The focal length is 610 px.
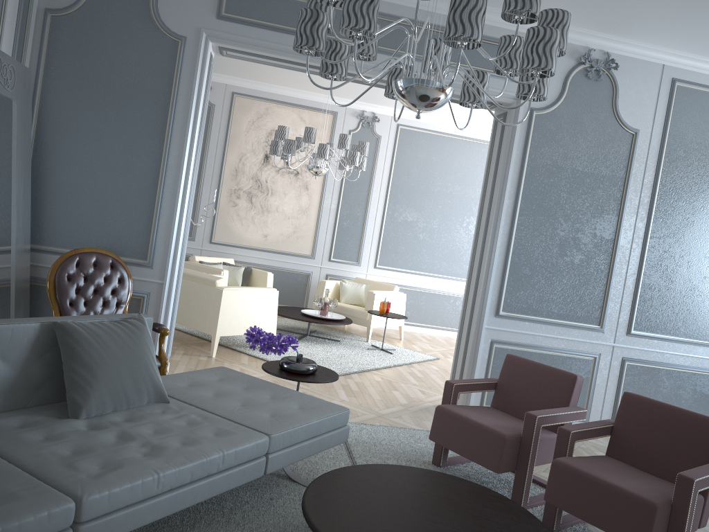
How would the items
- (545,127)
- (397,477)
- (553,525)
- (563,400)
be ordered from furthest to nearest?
1. (545,127)
2. (563,400)
3. (553,525)
4. (397,477)

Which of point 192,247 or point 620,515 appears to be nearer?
point 620,515

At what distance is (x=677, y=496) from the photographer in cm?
230

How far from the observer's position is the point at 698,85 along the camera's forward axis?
14.2 ft

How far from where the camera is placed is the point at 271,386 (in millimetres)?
2958

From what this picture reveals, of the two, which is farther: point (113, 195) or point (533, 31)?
point (113, 195)

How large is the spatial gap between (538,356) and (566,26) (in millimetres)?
2649

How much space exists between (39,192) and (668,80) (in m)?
4.23

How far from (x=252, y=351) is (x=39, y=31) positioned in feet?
9.42

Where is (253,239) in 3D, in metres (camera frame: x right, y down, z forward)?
(-1.24, -0.20, 7.52)

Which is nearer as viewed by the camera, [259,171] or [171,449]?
[171,449]

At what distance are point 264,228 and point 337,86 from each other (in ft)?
17.6

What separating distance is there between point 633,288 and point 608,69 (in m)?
1.54

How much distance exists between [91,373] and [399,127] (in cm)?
607

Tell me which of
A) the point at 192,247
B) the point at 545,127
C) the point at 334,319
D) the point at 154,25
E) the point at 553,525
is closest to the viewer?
the point at 553,525

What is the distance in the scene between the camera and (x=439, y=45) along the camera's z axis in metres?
2.68

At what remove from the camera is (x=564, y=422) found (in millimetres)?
2982

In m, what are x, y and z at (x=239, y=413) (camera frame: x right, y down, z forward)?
(-0.46, 0.64, 2.47)

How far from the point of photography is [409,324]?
7892 millimetres

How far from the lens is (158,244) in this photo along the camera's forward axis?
3830 mm

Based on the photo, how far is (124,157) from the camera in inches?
148

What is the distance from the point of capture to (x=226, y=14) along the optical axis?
3.80 m

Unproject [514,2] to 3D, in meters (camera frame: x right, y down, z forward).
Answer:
(0.50, -0.78, 1.90)
